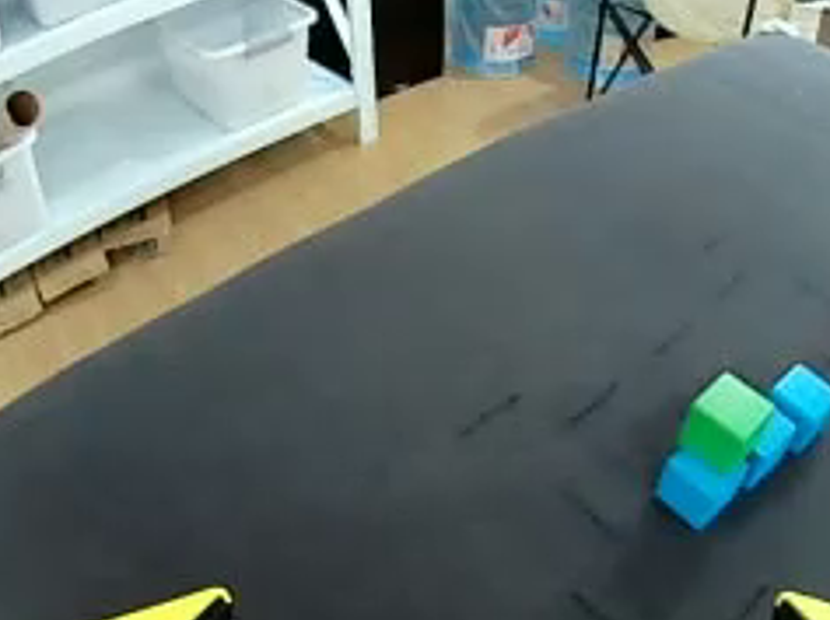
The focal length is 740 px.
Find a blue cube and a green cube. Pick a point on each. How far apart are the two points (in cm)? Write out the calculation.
Blue cube: at (803, 397), depth: about 36.3 cm
Green cube: at (733, 408), depth: about 32.0 cm
Difference in the image plane: about 5.4 cm
Depth difference = 36.3 - 32.0 = 4.3 cm
Total distance = sqrt(difference in the image plane^2 + depth difference^2) = sqrt(5.4^2 + 4.3^2) = 6.9 cm
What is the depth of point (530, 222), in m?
0.49
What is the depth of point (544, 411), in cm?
38.9
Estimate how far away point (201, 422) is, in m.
0.37
